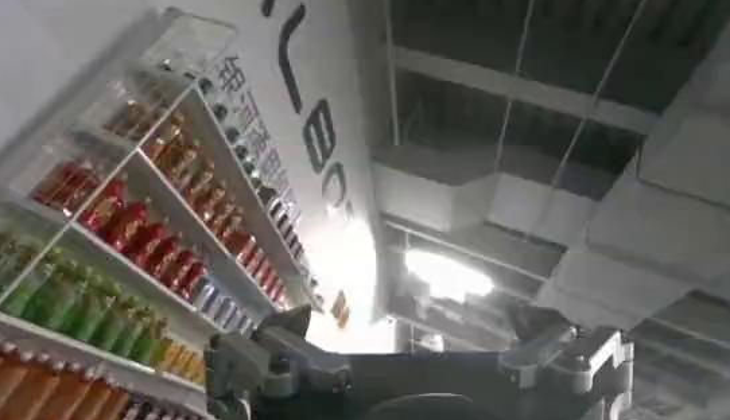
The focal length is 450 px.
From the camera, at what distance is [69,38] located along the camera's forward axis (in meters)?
1.581

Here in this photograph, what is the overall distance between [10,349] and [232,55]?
61.70 inches

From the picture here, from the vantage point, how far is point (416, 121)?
192.95 inches

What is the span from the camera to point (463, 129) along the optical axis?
4755 millimetres

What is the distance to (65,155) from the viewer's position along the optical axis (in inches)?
63.82

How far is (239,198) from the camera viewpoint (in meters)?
2.371

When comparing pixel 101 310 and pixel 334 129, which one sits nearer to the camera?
pixel 101 310

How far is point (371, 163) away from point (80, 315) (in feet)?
11.355

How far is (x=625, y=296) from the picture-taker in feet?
14.088

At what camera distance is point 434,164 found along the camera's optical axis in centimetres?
461.3

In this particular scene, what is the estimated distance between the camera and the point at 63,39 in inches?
61.61

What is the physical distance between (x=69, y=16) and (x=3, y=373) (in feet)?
3.878

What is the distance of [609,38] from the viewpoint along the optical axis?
3.286 meters

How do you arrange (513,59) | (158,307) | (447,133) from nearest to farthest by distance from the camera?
1. (158,307)
2. (513,59)
3. (447,133)

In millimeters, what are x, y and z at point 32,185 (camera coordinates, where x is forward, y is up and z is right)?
(1553, 84, -1112)

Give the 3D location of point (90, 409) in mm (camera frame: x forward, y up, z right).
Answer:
(1854, -805, -1102)

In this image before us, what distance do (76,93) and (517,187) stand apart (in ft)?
12.190

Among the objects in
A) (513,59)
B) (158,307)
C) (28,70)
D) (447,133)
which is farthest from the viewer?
(447,133)

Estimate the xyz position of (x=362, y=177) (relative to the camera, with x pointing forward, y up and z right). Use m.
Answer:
(4.805, 0.353, -0.014)

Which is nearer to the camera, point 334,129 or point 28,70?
point 28,70

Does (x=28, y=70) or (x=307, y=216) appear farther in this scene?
(x=307, y=216)

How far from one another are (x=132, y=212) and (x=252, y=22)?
3.973ft

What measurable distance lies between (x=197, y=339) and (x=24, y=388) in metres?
1.197
